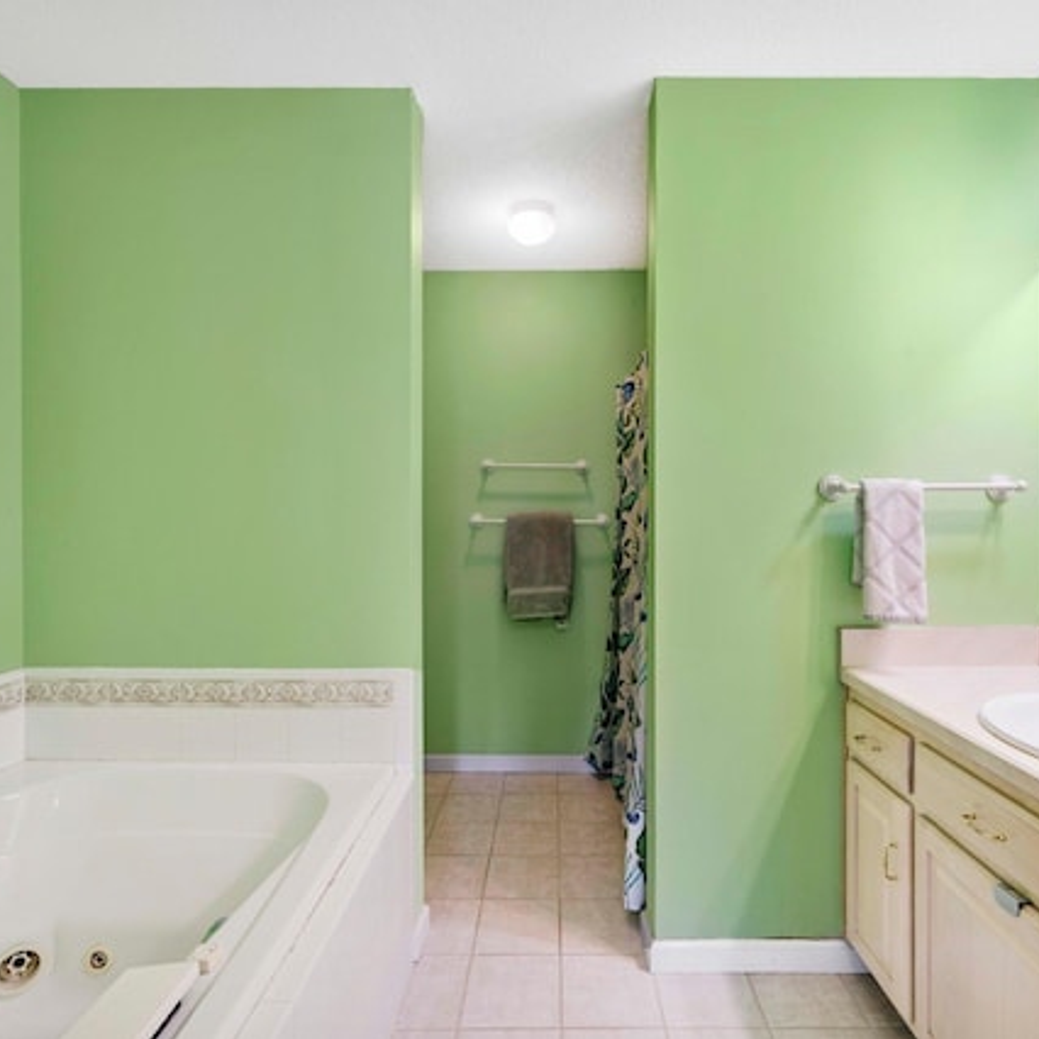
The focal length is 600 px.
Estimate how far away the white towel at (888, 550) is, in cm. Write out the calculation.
Edge pixels: (889, 477), (893, 622)
True size ≈ 36.0 cm
Apparent size = sqrt((893 - 889)^2 + (622 - 477)^2) = 145 px
Distance = focal length * true size / apparent size = 600 * 36.0 / 145 = 149.0 cm
